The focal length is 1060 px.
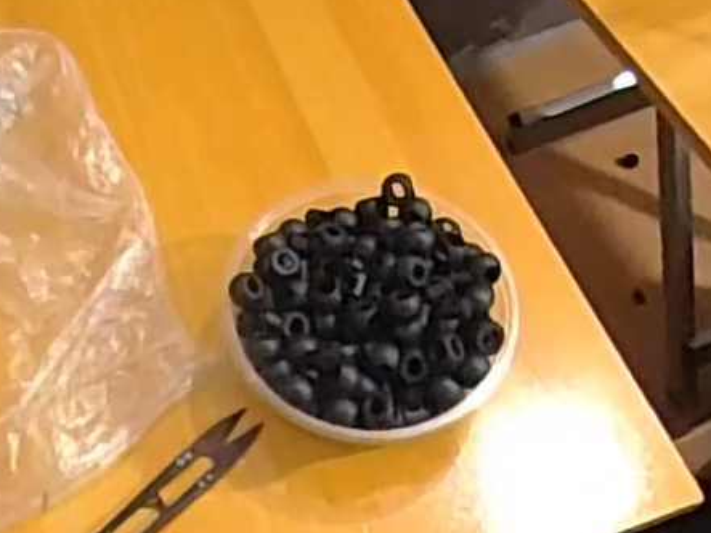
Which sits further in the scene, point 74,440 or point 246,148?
point 246,148

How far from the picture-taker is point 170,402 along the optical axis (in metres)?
0.544

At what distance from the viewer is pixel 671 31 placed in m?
0.704

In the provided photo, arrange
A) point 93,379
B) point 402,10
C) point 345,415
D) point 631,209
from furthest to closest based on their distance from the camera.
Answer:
point 631,209 > point 402,10 > point 93,379 > point 345,415

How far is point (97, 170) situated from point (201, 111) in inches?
3.43

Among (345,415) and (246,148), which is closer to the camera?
(345,415)

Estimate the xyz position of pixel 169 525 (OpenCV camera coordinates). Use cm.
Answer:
(-9.1, 12.6, 51.7)

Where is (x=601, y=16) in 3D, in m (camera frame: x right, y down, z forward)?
(0.161, -0.164, 0.706)

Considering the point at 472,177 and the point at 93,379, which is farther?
the point at 472,177

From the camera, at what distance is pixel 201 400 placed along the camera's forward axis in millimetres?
546

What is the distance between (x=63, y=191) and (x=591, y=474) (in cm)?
31.2

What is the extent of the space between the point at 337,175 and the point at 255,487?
0.196 metres

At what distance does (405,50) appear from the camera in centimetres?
68.1

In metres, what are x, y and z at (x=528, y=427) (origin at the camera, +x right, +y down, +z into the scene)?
(0.088, 0.082, 0.555)

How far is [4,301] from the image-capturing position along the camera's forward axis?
57.5cm

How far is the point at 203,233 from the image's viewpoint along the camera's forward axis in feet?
1.995

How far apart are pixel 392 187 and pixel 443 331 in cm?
8.9

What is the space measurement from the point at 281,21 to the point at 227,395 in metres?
0.265

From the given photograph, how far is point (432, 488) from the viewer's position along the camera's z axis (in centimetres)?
53.6

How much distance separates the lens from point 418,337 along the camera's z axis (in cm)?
51.1

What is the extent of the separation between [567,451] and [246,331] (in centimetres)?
17.3

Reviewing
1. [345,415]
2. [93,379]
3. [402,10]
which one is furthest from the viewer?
[402,10]

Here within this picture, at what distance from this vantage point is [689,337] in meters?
1.080
